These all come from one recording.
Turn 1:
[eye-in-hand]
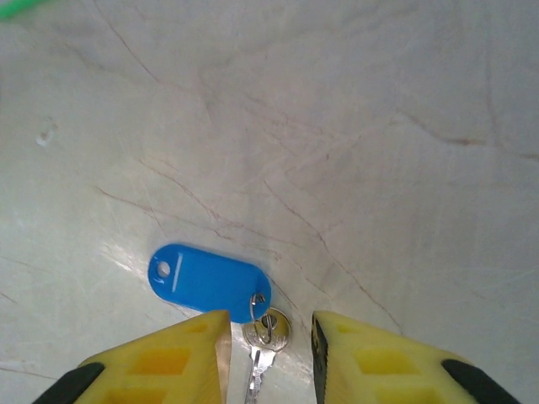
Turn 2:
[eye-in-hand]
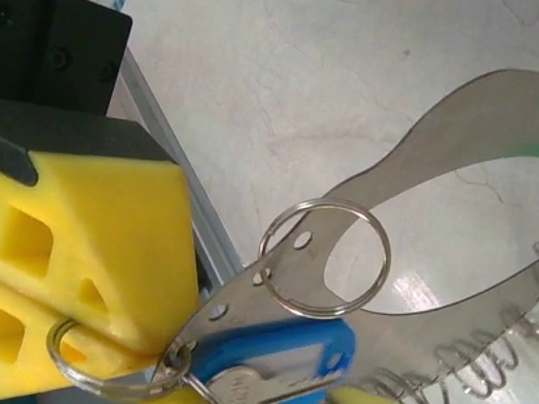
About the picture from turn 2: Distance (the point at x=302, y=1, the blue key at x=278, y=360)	31.0 cm.
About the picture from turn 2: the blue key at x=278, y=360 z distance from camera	10.3 cm.
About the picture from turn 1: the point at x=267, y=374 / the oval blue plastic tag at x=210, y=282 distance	4.0 cm.
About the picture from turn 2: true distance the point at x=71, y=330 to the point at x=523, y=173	21.2 cm.
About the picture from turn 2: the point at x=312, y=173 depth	32.9 cm.
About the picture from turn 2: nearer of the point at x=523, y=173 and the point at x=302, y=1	The point at x=523, y=173.
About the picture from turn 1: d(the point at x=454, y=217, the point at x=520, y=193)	2.2 cm.
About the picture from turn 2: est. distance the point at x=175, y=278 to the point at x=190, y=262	0.5 cm.
